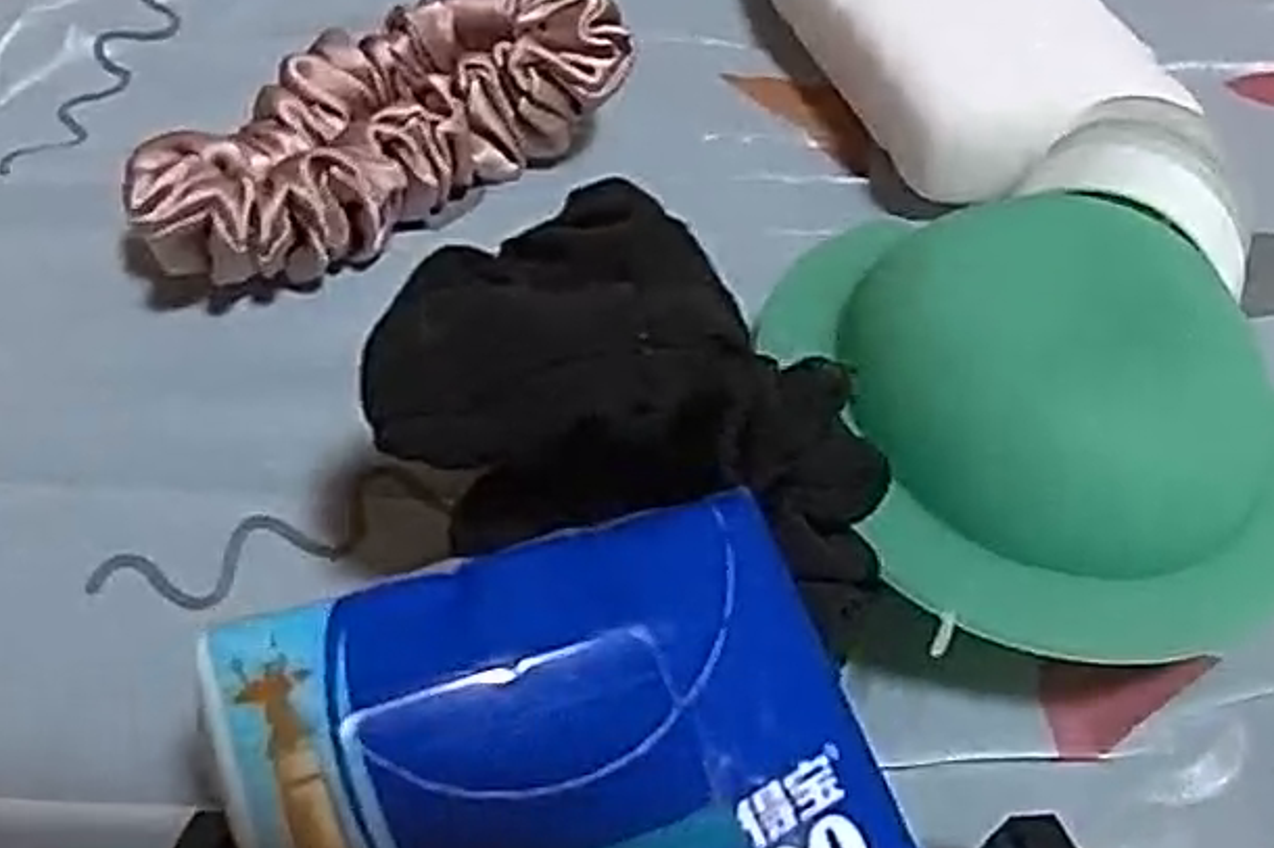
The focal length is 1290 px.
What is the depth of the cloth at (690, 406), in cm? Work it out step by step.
Actual span ~ 5.2 cm
Endpoints: (378, 322), (880, 457)
Span in pixels = sqrt((880 - 378)**2 + (457 - 322)**2) = 520 px
Distance from the camera = focal length * actual span / span in pixels = 1290 * 5.2 / 520 = 12.9 cm
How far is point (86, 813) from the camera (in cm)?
12.7
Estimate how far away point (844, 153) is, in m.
0.210
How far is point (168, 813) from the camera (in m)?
0.129
